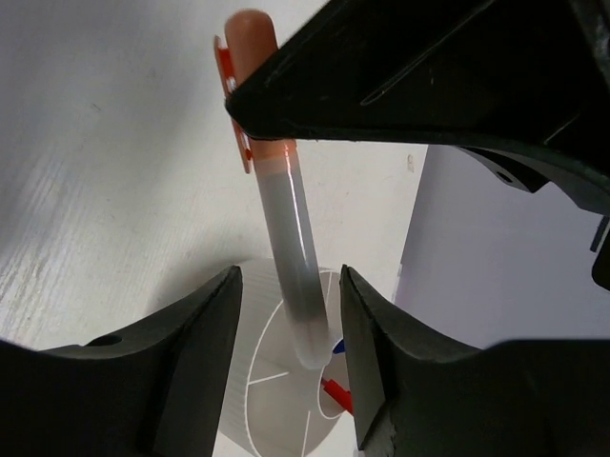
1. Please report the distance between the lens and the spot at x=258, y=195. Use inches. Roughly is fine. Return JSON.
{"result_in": 14}
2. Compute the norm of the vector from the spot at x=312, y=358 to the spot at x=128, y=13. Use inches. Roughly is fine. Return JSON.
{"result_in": 10}
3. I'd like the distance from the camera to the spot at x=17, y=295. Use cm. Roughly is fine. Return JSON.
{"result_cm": 21}
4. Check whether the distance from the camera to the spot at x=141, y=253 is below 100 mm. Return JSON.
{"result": false}
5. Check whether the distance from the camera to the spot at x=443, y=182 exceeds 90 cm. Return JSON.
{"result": false}
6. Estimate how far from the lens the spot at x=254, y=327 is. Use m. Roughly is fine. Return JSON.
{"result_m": 0.24}
